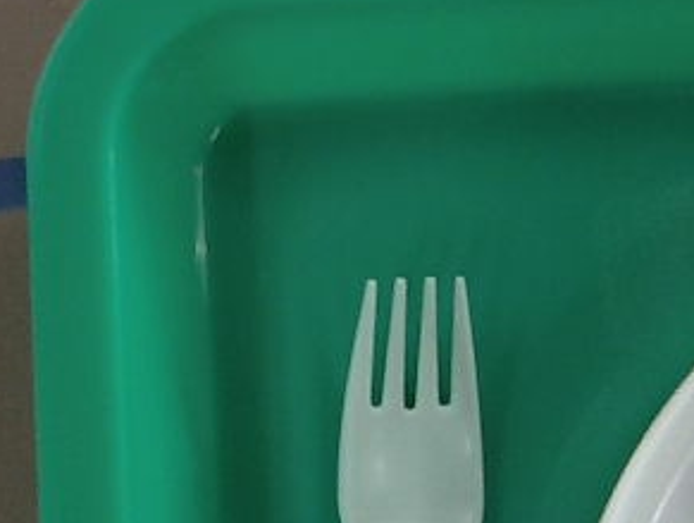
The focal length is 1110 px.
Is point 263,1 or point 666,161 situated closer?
point 263,1

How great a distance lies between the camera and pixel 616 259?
0.671 ft

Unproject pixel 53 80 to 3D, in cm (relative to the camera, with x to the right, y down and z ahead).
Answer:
(-4.7, -2.9, 17.6)

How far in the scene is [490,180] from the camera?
8.07 inches

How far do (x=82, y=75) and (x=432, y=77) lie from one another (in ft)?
0.205

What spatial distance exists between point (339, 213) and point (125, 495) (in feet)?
0.212

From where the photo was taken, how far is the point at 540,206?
205 millimetres

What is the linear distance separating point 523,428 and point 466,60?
67 mm

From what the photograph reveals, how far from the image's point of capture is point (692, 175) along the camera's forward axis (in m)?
0.205

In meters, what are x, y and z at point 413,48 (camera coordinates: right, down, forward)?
(0.011, -0.036, 0.189)

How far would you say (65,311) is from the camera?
0.570 feet

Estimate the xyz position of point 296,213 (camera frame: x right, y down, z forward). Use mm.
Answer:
(-9, -9, 205)

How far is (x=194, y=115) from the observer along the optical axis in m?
0.195

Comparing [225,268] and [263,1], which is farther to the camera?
[225,268]

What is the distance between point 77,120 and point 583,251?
93 millimetres

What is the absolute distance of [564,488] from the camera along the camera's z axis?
20.3cm

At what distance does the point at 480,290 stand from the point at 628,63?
0.159 ft

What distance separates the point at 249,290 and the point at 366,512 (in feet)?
0.148

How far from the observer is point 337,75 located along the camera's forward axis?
19.6 cm

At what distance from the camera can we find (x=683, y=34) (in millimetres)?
189
